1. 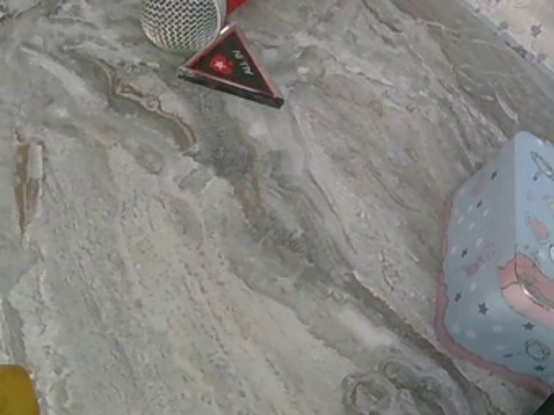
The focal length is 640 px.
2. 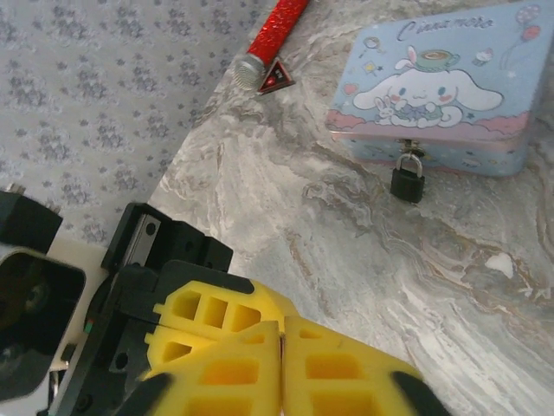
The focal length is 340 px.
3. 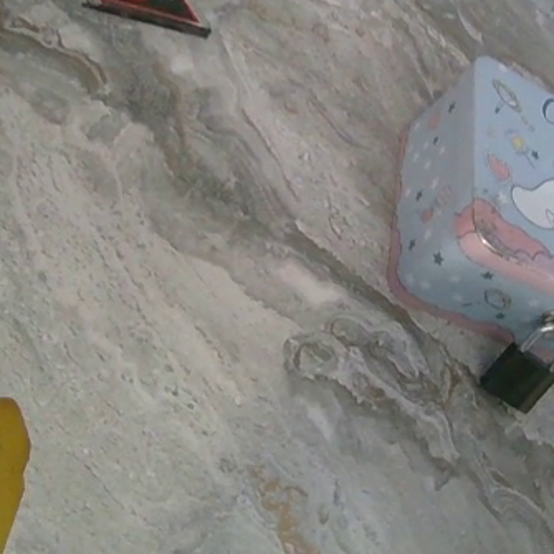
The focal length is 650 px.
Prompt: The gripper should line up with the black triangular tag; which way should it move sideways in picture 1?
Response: Left.

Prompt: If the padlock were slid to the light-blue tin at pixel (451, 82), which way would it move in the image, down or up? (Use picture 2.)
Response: Up.

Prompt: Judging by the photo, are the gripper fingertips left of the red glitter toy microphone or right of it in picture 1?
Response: Right.

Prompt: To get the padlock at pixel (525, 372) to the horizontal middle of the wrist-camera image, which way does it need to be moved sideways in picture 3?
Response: Left.

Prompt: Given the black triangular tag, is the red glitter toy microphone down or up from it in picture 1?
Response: Up.

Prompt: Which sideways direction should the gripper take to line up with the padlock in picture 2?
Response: Right.

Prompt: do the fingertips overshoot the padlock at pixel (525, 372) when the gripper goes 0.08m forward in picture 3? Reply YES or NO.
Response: NO.

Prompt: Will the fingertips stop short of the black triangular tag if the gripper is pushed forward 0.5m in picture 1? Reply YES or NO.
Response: NO.

